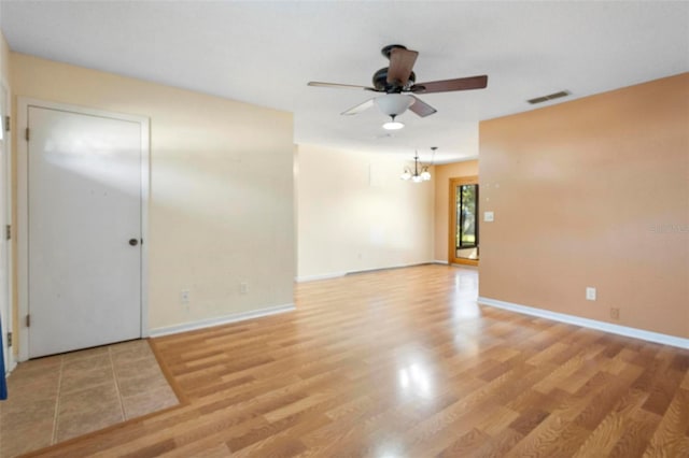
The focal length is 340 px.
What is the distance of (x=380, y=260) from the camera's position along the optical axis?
778 centimetres

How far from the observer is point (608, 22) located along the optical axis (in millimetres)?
2348

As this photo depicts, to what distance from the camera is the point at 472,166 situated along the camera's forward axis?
808 centimetres

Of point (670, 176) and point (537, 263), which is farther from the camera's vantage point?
point (537, 263)

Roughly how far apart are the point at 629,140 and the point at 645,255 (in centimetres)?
117

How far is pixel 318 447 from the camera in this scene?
71.0 inches

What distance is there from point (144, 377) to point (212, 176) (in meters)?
2.08

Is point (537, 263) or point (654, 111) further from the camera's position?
point (537, 263)

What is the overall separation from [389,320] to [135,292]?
2.67 metres

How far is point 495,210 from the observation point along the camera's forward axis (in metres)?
4.67

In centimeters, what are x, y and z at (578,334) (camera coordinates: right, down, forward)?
(239, 108, 352)

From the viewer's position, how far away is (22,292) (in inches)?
113

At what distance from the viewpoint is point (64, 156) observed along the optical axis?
9.87 feet

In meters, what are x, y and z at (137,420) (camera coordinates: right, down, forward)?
(-1.23, 1.14, 2.05)

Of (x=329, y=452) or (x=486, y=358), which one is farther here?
(x=486, y=358)

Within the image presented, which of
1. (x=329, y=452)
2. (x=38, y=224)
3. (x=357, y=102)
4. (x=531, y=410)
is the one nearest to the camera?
(x=329, y=452)

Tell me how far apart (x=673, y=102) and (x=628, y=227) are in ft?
4.02

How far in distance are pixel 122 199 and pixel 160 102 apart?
1050 millimetres

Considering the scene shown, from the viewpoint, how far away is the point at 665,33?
8.21 feet

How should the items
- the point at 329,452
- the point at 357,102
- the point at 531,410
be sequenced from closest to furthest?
the point at 329,452, the point at 531,410, the point at 357,102

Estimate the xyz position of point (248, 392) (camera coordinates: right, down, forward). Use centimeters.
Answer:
(-66, 112, 236)

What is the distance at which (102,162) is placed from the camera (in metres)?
3.18

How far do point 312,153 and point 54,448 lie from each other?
216 inches
